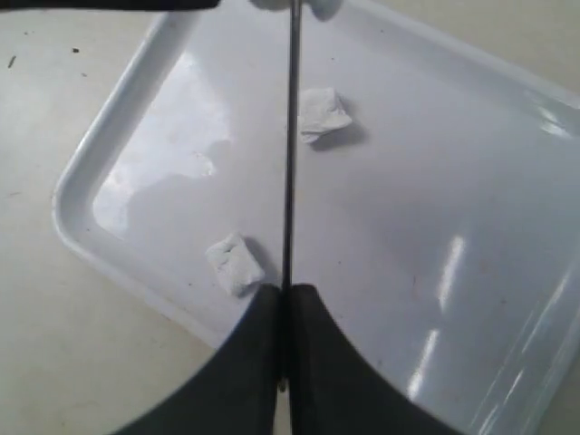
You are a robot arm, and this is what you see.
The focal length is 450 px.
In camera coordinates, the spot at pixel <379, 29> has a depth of 24 centimetres.
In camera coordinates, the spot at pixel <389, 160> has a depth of 23 centimetres.
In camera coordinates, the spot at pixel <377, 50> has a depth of 24 centimetres.
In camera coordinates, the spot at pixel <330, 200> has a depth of 23 centimetres.
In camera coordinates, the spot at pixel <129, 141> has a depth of 25 centimetres.
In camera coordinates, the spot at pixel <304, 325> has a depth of 9 centimetres.
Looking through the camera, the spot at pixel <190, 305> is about 23 centimetres away.
